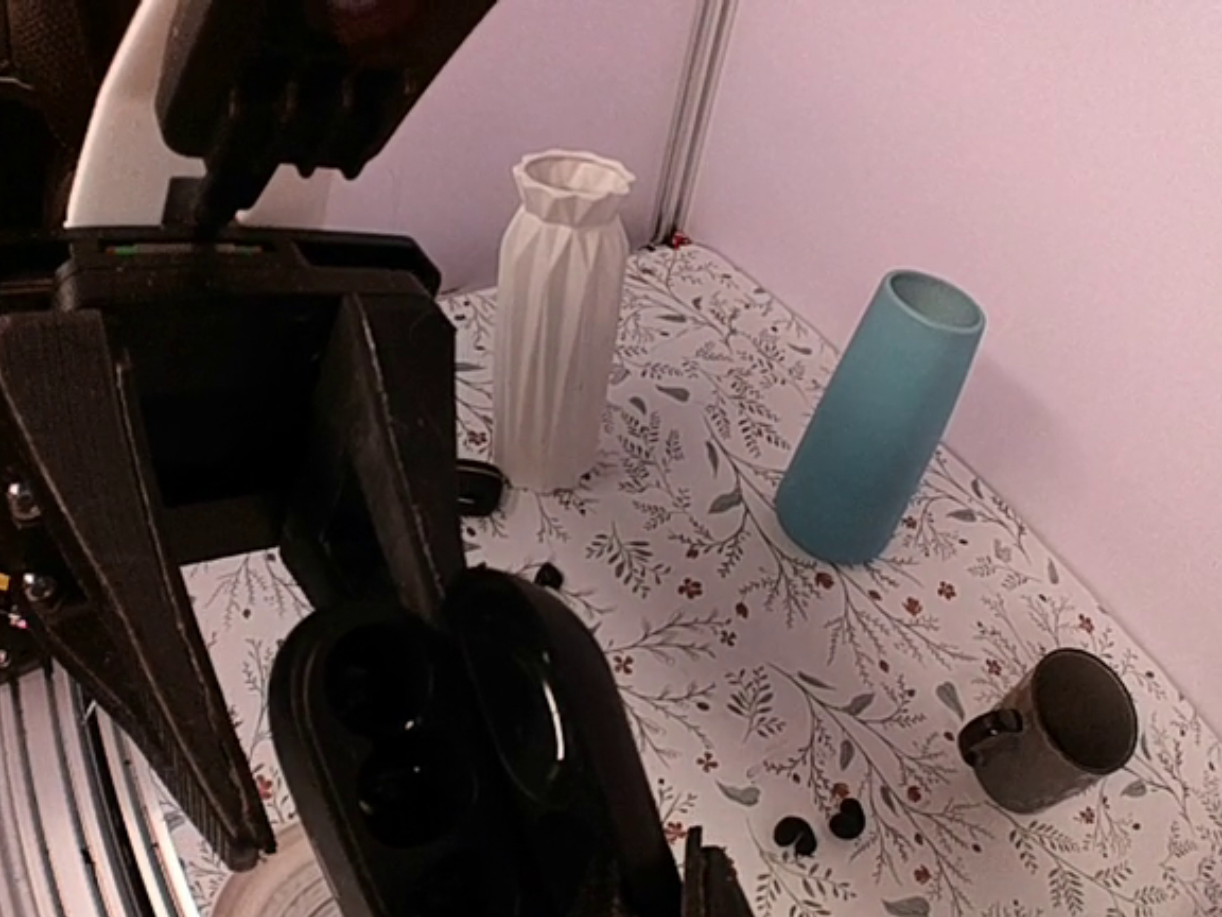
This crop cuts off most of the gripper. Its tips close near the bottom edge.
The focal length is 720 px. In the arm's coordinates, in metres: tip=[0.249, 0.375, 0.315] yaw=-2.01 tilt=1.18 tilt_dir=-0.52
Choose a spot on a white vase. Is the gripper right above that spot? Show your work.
White vase: pixel (561, 264)
Where the gripper would land: (661, 876)
Error right in the image ≈ -0.030 m
Error up in the image ≈ 0.345 m
Image right, in the arm's axes = (cos(yaw), sin(yaw)) = (cos(-2.01), sin(-2.01)) = (-0.425, -0.905)
Image up, in the arm's axes = (-sin(yaw), cos(yaw)) = (0.905, -0.425)
Move = error right · image right + error up · image up = -0.030 · (-0.425, -0.905) + 0.345 · (0.905, -0.425) = (0.325, -0.119) m
Target = tip + move = (0.249, 0.375) + (0.325, -0.119) = (0.574, 0.256) m
Distance to move = √(0.325² + (-0.119)²) = 0.346 m
Lined up (within 0.02 m)? 0.346 ≥ 0.02, so no
